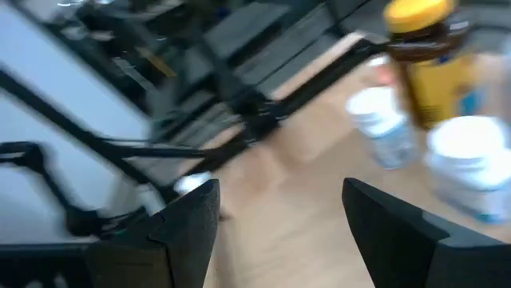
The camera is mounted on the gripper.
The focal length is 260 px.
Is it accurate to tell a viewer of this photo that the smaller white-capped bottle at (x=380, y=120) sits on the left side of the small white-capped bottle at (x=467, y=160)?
yes

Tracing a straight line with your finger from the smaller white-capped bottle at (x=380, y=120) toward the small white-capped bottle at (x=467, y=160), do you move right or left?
right

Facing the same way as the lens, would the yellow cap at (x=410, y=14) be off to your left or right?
right

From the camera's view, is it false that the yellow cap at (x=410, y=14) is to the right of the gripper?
no

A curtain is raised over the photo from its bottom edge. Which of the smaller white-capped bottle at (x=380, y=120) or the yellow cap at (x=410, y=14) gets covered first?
the smaller white-capped bottle

